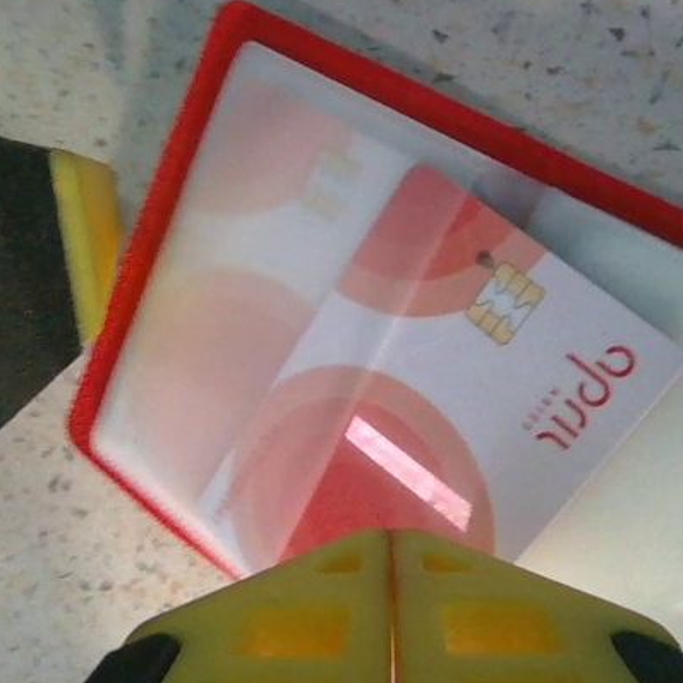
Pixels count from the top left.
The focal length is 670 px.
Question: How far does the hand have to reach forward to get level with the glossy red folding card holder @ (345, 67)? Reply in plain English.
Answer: 66 mm forward.

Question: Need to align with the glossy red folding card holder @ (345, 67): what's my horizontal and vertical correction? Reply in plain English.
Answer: 8 mm to the left and 58 mm up in the gripper's own frame.

